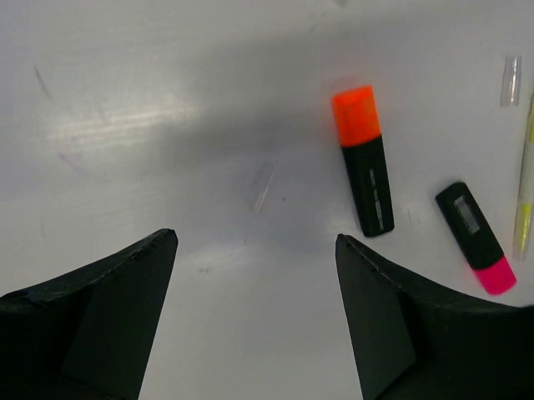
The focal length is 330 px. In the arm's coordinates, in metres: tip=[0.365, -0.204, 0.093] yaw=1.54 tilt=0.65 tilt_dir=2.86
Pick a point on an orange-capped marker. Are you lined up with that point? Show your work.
Orange-capped marker: at (363, 157)
Where the gripper would land if it went straight down: (237, 198)
Error right in the image ≈ 0.081 m
Error up in the image ≈ 0.029 m
Image right, in the arm's axes = (cos(yaw), sin(yaw)) = (cos(1.54), sin(1.54)) = (0.031, 1.000)
Image up, in the arm's axes = (-sin(yaw), cos(yaw)) = (-1.000, 0.031)
Move = error right · image right + error up · image up = 0.081 · (0.031, 1.000) + 0.029 · (-1.000, 0.031) = (-0.026, 0.082) m
New position = tip + move = (0.365, -0.204) + (-0.026, 0.082) = (0.339, -0.122) m
Distance to move = √((-0.026)² + 0.082²) = 0.086 m
Lined up (within 0.02 m)? 0.086 ≥ 0.02, so no
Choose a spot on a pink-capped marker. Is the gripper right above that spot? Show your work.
Pink-capped marker: at (478, 237)
Where the gripper would land if it went straight down: (237, 198)
Error right in the image ≈ 0.183 m
Error up in the image ≈ -0.033 m
Image right, in the arm's axes = (cos(yaw), sin(yaw)) = (cos(1.54), sin(1.54)) = (0.031, 1.000)
Image up, in the arm's axes = (-sin(yaw), cos(yaw)) = (-1.000, 0.031)
Move = error right · image right + error up · image up = 0.183 · (0.031, 1.000) + (-0.033) · (-1.000, 0.031) = (0.039, 0.182) m
New position = tip + move = (0.365, -0.204) + (0.039, 0.182) = (0.404, -0.022) m
Distance to move = √(0.039² + 0.182²) = 0.186 m
Lined up (within 0.02 m)? 0.186 ≥ 0.02, so no
